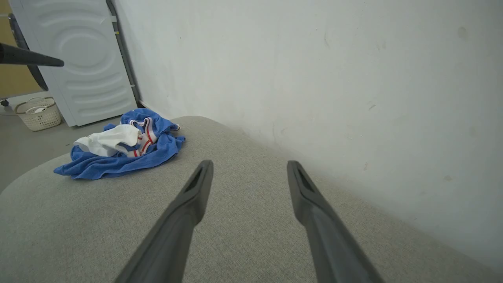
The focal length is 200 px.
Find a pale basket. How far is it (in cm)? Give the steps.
Position in the image: (41, 120)
Endpoints: (32, 98), (42, 129)
Size in pixels = sqrt((42 - 32)^2 + (129 - 98)^2) = 33 px
Actual size ≈ 23.0 cm
Depth = focal length * actual size / size in pixels = 200 * 23.0 / 33 = 139.4 cm
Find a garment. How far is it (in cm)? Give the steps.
Position in the image: (107, 142)
Endpoints: (86, 151), (142, 133)
Size in pixels = sqrt((142 - 86)^2 + (151 - 133)^2) = 59 px
Actual size ≈ 11.5 cm
Depth = focal length * actual size / size in pixels = 200 * 11.5 / 59 = 39.0 cm
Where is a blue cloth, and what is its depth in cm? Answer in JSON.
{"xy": [91, 167], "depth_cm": 34.7}
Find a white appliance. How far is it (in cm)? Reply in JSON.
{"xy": [65, 26], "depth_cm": 110.4}
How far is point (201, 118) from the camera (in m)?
0.622
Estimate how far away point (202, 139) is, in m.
0.472
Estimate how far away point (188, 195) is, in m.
0.082
